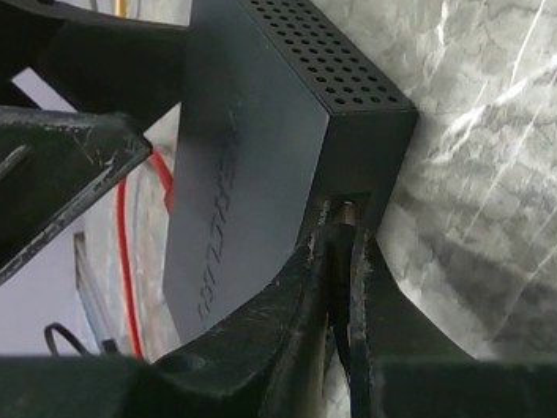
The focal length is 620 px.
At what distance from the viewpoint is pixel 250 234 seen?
18.7 cm

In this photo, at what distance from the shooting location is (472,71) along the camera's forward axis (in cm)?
12.8

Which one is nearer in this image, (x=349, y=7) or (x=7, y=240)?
(x=349, y=7)

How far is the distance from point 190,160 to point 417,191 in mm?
106

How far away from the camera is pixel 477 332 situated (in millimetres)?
139

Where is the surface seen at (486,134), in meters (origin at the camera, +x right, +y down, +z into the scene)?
(0.044, -0.016, 0.127)

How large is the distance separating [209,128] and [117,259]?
0.36 metres

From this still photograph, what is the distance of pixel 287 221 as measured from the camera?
0.16 metres

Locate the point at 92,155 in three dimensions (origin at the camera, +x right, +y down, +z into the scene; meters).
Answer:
(-0.053, -0.016, 0.187)

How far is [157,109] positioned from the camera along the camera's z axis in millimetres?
258

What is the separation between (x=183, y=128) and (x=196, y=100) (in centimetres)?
2.1

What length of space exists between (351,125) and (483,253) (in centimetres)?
4.1

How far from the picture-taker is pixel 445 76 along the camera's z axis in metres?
0.14

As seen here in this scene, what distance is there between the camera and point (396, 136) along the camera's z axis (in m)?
0.15

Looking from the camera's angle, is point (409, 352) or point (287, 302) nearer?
point (409, 352)

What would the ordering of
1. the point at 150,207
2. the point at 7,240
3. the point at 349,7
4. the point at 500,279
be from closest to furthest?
the point at 500,279 < the point at 349,7 < the point at 7,240 < the point at 150,207

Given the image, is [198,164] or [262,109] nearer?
[262,109]

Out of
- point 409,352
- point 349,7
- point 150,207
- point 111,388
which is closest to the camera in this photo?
point 111,388

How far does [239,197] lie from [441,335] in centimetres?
11.4

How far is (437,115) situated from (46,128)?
0.11 meters

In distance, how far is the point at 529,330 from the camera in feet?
0.41

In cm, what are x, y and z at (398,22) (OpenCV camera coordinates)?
(3.0, -4.6, 15.0)

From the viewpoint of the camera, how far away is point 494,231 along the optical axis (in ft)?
0.42
